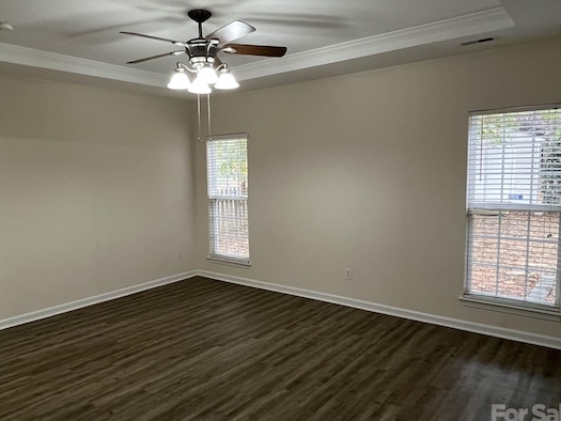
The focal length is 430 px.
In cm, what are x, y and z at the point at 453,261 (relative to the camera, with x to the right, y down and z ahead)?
(171, 50, 435)

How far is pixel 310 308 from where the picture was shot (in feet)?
16.5

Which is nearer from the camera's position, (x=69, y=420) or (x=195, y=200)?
(x=69, y=420)

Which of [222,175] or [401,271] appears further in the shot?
[222,175]

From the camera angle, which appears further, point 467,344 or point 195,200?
point 195,200

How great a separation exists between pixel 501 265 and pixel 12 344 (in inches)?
185

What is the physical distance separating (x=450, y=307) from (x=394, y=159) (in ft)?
5.25

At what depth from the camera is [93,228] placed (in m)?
5.24

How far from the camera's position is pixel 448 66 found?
422cm

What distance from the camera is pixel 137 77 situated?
5005 millimetres

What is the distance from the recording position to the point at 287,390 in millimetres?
3192

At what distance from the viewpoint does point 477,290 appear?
14.1ft

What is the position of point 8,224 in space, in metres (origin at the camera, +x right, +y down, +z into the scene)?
(-2.89, 0.15, 4.44)

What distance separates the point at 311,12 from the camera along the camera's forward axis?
3310 mm

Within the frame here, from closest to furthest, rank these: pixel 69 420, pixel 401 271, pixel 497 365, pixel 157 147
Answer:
pixel 69 420 < pixel 497 365 < pixel 401 271 < pixel 157 147

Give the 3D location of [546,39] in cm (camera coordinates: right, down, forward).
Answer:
(222, -144, 372)

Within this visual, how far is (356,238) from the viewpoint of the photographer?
196 inches

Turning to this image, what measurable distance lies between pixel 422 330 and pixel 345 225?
1.40m

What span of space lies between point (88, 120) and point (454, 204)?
423 centimetres

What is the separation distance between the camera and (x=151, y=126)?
5827 millimetres

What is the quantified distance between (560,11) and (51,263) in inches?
207

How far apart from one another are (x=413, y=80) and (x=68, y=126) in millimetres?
3853

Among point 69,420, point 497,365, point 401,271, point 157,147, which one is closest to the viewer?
point 69,420
